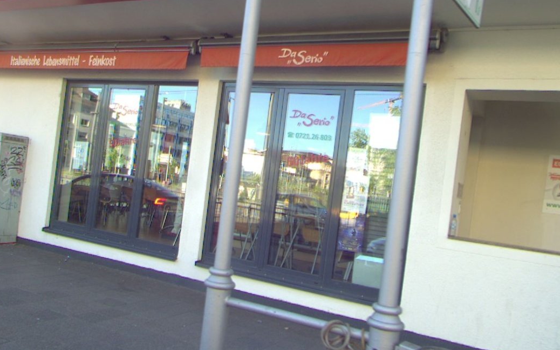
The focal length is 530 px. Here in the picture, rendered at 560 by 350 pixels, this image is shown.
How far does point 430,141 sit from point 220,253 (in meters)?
3.20

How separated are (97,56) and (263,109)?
8.48 metres

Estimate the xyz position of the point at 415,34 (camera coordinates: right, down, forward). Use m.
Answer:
(0.55, -0.55, 2.24)

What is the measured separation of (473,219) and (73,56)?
614 cm

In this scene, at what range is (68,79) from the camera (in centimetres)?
836

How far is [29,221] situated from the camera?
27.8ft

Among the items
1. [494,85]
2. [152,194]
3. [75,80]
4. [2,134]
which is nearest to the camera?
[494,85]

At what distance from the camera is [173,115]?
609 inches

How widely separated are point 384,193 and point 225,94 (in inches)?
97.3

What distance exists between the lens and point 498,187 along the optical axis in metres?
7.38

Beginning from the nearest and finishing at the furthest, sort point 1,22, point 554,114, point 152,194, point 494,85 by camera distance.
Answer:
1. point 494,85
2. point 554,114
3. point 1,22
4. point 152,194

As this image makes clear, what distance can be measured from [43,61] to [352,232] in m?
5.34

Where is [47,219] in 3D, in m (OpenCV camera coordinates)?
(-3.75, 0.69, 8.33)

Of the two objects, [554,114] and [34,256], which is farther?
[34,256]

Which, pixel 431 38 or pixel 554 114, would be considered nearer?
pixel 431 38

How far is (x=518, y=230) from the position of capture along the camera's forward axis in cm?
722

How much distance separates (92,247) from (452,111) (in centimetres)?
536

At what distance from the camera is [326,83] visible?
6400 mm

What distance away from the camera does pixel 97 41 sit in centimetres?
806

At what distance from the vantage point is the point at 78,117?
869 cm

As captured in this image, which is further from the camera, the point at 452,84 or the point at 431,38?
the point at 452,84

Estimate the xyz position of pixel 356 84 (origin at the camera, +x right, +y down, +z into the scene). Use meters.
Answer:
(0.87, -1.00, 6.21)

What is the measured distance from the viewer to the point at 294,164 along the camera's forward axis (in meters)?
6.60
